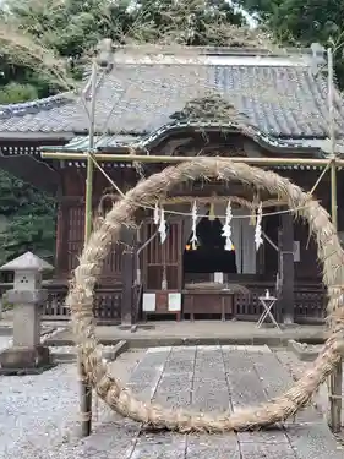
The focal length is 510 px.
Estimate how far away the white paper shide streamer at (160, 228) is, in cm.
506.8
